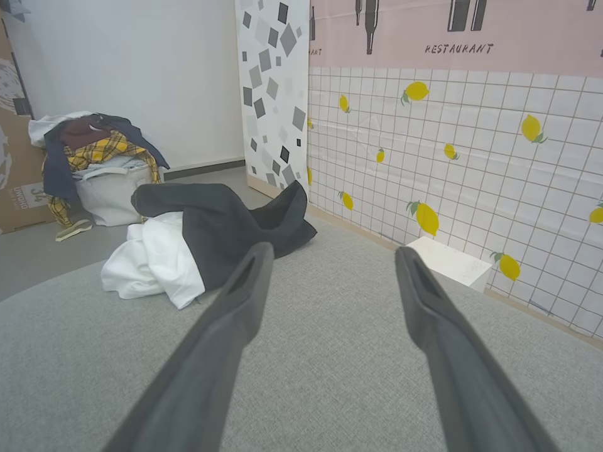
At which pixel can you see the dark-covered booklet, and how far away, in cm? I can't answer that: there isn't a dark-covered booklet in the photo.
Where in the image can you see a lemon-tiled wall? <517, 176>
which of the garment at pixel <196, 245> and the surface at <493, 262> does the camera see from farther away the surface at <493, 262>
